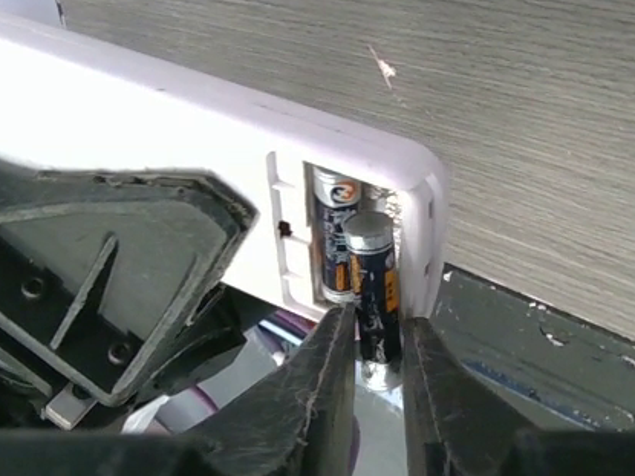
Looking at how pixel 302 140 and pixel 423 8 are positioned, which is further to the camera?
pixel 423 8

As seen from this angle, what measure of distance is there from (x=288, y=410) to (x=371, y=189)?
56mm

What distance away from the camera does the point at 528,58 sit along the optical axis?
0.277 meters

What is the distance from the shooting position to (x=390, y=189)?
0.126m

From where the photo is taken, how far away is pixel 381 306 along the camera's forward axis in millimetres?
140

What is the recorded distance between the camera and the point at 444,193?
0.421 ft

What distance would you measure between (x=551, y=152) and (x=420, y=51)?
0.263ft

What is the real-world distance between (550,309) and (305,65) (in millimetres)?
188

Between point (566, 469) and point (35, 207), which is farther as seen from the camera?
point (35, 207)

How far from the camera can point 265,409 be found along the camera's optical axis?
8.9 cm

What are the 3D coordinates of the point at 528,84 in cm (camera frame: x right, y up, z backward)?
(9.3, 6.7, -28.1)

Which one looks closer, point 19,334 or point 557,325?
point 19,334

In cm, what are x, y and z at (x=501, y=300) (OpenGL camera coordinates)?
(9.8, -3.3, -34.3)

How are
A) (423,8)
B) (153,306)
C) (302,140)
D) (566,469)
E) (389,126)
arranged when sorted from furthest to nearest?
(389,126) → (423,8) → (153,306) → (302,140) → (566,469)

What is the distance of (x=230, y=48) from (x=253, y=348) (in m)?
0.247

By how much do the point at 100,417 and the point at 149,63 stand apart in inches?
4.63

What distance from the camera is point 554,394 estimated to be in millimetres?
343

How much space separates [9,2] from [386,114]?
1.308 ft

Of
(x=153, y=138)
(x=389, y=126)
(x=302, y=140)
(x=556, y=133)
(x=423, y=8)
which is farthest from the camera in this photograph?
(x=389, y=126)

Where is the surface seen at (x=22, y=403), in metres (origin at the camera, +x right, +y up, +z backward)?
(-0.115, -0.065, -0.271)

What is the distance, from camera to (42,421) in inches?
10.82

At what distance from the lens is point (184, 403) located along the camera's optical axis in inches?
26.98

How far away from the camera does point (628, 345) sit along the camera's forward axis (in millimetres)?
299
